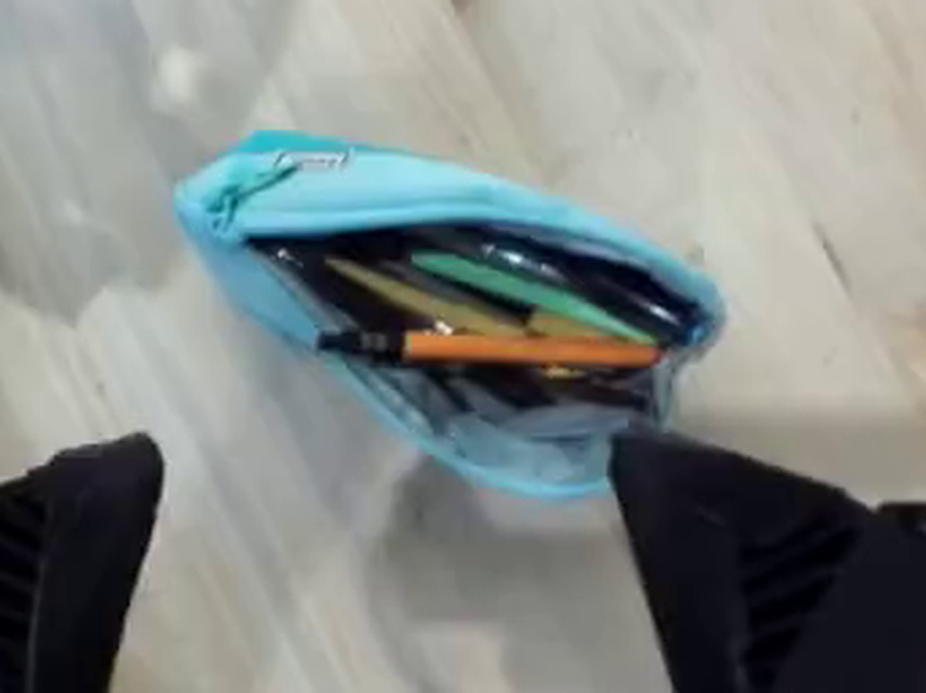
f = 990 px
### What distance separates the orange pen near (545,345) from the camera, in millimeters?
391 mm.

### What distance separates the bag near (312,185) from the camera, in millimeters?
385 mm.

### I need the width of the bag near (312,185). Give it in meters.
0.098 m.

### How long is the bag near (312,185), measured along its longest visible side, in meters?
0.207 m.

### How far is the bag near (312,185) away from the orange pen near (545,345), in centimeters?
11.0 cm.

